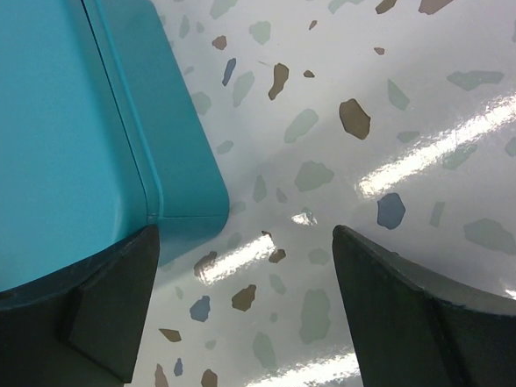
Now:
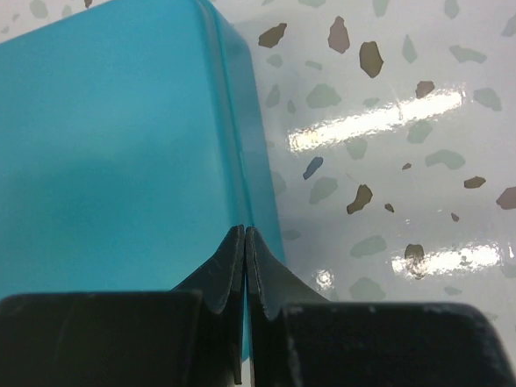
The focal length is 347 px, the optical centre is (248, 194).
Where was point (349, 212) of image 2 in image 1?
[272, 98]
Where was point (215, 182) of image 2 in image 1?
[83, 66]
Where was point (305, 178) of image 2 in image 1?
[225, 84]
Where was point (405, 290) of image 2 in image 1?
[354, 158]
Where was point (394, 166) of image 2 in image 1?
[300, 30]
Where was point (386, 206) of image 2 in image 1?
[305, 74]
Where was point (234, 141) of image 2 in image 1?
[102, 32]
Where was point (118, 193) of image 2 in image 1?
[26, 120]
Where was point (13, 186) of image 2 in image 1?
out of view
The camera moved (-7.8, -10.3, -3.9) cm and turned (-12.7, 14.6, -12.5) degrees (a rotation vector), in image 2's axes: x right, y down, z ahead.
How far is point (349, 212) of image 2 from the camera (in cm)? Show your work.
In image 1: (272, 98)
Lens distortion: small
With the camera's turn undone = (272, 98) rotated by (12.7, -14.6, 12.5) degrees = (213, 6)
Parallax in y = 6 - 212 = -206 px
Pixels from centre = 6 - 194 = -188 px
Depth = (focal length · move down - pixels from centre · move ahead) / parallax = (347 · (-10.3) - (-188) · (-3.9)) / (-206) = (-3574.1 - 733.2) / (-206) = -4307.3 / (-206) = 20.9 cm
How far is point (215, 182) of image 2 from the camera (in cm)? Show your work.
In image 1: (83, 66)
Lens distortion: small
With the camera's turn undone = (83, 66) rotated by (12.7, -14.6, 12.5) degrees = (-24, -124)
Parallax in y = -124 - 182 = -306 px
Pixels from centre = -124 - 194 = -318 px
Depth = (focal length · move down - pixels from centre · move ahead) / parallax = (347 · (-10.3) - (-318) · (-3.9)) / (-306) = (-3574.1 - 1240.2) / (-306) = -4814.3 / (-306) = 15.7 cm
